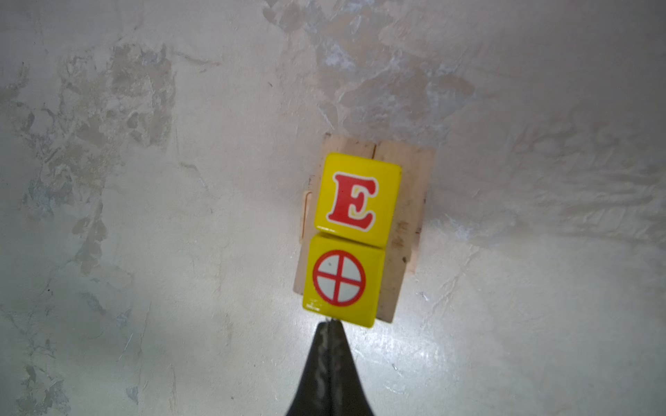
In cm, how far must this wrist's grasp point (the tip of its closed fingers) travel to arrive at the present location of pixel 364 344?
9.2

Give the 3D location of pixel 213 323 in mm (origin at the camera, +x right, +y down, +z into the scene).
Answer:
(-100, 96, 202)

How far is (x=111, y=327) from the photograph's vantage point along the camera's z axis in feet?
0.77

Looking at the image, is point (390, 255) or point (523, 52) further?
point (523, 52)

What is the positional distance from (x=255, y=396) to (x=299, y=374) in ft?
0.15

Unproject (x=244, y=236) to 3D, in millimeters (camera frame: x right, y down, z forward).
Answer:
(-68, 25, 189)

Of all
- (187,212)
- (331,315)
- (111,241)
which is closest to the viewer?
(331,315)

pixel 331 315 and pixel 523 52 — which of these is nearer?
pixel 331 315

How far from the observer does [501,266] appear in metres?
0.15

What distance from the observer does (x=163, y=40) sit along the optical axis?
0.20 metres

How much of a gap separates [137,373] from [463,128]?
34.6 cm

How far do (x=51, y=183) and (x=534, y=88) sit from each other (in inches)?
16.62

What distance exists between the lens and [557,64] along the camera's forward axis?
0.435 ft

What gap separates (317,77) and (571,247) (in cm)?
18.7

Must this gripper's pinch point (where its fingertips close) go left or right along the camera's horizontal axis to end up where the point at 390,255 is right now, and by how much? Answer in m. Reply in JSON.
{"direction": "right", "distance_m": 0.028}

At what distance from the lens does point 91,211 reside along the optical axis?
0.23m

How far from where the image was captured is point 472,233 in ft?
0.49

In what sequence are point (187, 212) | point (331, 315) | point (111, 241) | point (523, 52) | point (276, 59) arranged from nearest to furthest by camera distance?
point (331, 315) < point (523, 52) < point (276, 59) < point (187, 212) < point (111, 241)

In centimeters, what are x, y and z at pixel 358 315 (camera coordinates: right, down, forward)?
(1.1, 4.0, 9.0)

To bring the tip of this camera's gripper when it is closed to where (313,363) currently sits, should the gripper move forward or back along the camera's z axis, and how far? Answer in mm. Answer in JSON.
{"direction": "back", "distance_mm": 23}

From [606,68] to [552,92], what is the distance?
26 mm

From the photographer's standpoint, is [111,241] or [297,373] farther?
[111,241]

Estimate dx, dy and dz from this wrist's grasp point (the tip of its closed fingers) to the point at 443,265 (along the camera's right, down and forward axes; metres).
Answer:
(0.076, -0.013, 0.060)

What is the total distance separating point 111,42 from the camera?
0.693ft

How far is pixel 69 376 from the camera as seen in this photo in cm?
25.4

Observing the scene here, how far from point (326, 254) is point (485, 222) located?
113 millimetres

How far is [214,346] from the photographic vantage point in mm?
203
